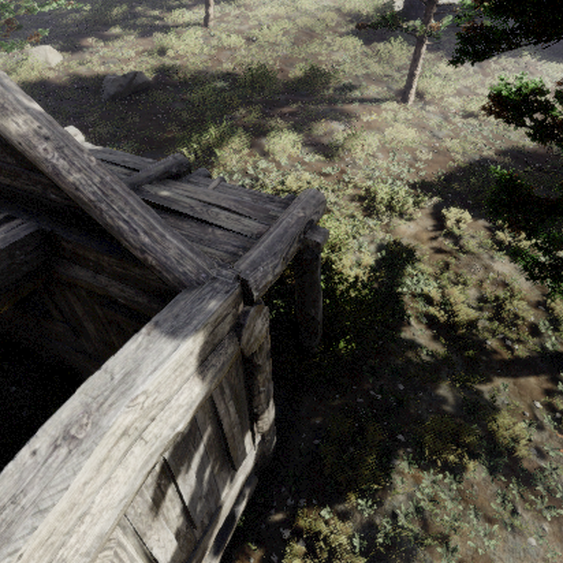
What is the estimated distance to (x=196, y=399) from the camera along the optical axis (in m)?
3.75

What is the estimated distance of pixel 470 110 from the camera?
15.1 meters

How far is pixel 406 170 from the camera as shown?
1239 centimetres

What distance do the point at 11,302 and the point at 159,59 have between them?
15031 mm

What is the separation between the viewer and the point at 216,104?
14.2m

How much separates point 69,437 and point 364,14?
22.4 meters

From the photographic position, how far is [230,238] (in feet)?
16.3

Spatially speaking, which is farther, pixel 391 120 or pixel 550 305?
pixel 391 120

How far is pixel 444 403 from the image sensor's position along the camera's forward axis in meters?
7.82

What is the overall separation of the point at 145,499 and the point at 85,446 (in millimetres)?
1105

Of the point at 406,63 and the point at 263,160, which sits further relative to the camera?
the point at 406,63

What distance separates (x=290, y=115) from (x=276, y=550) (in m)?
11.9

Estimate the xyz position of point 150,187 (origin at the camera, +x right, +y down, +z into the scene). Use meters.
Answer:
(-1.75, -1.27, 5.61)

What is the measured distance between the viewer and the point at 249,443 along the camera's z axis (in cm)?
588

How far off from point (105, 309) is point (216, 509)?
2625 mm

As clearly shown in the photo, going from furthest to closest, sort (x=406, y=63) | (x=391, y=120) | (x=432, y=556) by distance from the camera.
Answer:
1. (x=406, y=63)
2. (x=391, y=120)
3. (x=432, y=556)

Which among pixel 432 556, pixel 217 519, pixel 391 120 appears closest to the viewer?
pixel 217 519

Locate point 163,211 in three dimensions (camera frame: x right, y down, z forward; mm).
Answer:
(-1492, -909, 5334)

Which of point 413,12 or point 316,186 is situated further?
point 413,12

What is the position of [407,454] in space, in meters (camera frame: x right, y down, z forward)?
(1.88, 2.54, 7.20)

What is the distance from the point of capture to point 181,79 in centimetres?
1542

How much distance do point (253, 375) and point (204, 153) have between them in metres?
8.85

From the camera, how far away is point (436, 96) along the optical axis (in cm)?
1542
